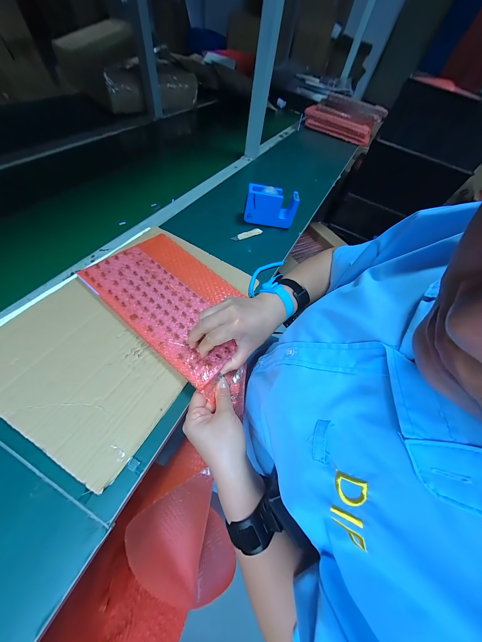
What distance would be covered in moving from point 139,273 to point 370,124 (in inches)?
51.45

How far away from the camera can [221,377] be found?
32.9 centimetres

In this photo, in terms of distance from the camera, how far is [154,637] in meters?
0.532

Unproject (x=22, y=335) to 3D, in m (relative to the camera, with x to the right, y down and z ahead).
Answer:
(-0.332, 0.022, 0.321)

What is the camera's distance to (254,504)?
9.61 inches

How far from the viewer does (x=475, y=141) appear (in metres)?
1.058

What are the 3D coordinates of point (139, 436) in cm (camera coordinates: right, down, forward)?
(-13.3, 15.2, 27.7)

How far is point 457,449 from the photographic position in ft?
0.411

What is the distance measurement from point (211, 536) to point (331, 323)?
721mm

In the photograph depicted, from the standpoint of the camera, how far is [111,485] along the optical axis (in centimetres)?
25.3

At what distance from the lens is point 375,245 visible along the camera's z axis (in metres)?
0.287

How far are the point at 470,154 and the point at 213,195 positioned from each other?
1.420 meters

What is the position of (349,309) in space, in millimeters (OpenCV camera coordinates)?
(124, -14, 243)

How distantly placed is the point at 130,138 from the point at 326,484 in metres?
1.121

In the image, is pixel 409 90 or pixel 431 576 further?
pixel 409 90

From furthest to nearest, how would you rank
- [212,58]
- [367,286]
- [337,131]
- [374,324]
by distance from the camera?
1. [212,58]
2. [337,131]
3. [367,286]
4. [374,324]

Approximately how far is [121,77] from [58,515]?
1.220 metres

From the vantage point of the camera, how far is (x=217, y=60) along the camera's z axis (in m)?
1.186

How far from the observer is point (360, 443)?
0.167 m

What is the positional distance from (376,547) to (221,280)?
385 millimetres

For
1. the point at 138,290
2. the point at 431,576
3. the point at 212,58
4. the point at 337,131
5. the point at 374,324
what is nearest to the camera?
the point at 431,576

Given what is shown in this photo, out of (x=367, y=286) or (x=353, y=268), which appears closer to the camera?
(x=367, y=286)
